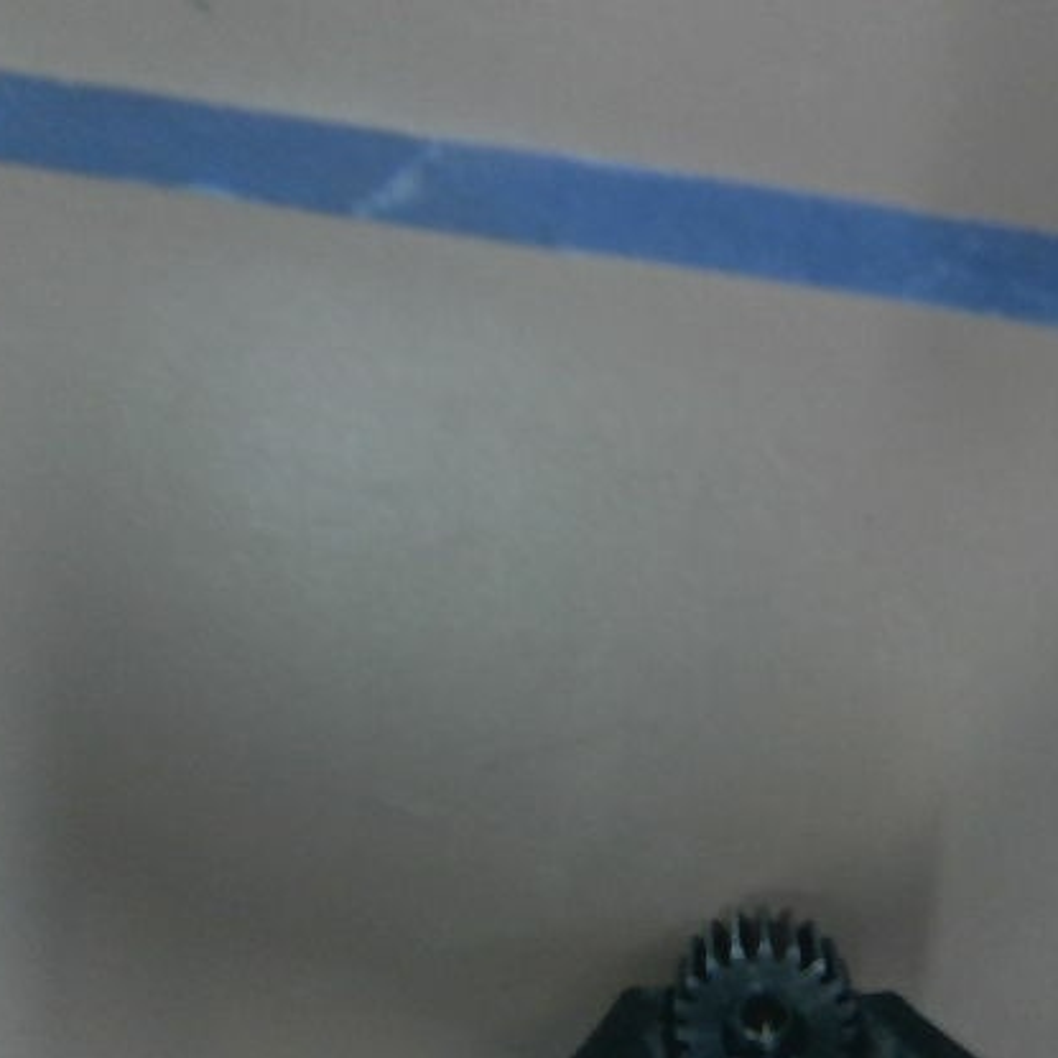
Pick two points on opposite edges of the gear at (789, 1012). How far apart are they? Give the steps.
Actual span ≈ 2.2 cm
Opposite edges: (674, 1012), (855, 1012)
Span in the image = 855 - 674 = 181 px
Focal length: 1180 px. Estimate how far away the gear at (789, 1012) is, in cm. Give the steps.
Distance from the camera = focal length * actual span / span in the image = 1180 * 2.2 / 181 = 14.3 cm
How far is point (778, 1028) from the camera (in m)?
0.14
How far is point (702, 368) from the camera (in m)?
0.14
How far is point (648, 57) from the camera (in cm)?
13.2
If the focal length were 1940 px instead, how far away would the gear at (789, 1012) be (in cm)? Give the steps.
Distance from the camera = focal length * actual span / span in the image = 1940 * 2.2 / 181 = 23.6 cm
